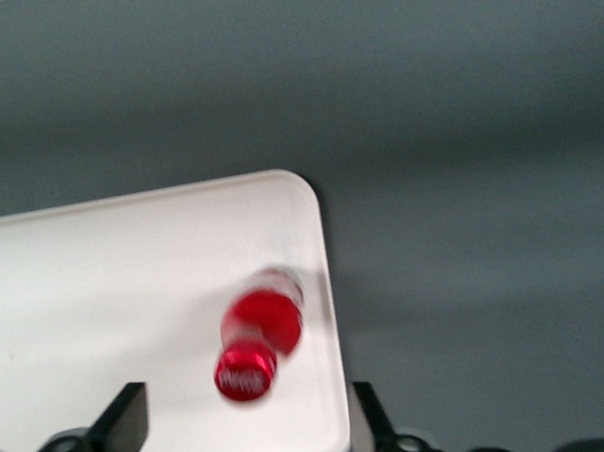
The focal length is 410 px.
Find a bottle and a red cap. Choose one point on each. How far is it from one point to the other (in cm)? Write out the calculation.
Bottle: at (260, 328), depth ≈ 22.0 cm
Red cap: at (246, 366), depth ≈ 18.2 cm
Offset across the image ≈ 1.1 cm
Depth offset = 22.0 - 18.2 = 3.8 cm
Straight-line distance = √(offset across the image² + depth offset²) = √(1.1² + 3.8²) = 4.0 cm
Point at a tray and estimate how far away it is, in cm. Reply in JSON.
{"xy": [59, 305], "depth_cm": 37.1}
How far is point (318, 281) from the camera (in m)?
0.357
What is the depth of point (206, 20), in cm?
33.9
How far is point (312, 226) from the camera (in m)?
0.351
